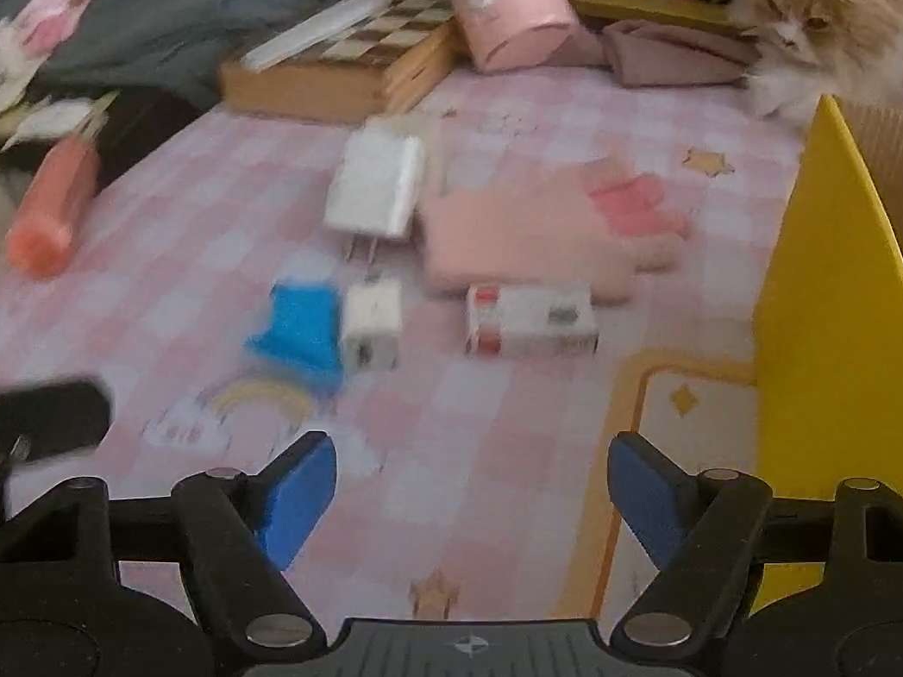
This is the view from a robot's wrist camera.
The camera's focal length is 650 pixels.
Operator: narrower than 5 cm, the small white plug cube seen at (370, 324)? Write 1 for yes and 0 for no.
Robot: 1
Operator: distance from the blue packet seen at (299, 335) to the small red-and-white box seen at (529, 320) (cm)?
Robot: Roughly 9.7 cm in a straight line.
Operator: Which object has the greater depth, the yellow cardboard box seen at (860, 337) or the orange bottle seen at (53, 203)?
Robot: My answer is the orange bottle.
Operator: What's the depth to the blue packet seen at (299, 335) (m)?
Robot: Around 0.263 m.
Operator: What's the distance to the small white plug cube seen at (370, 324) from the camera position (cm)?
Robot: Roughly 26.0 cm from the viewpoint.
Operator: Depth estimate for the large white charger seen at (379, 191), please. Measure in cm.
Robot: Around 31.4 cm.
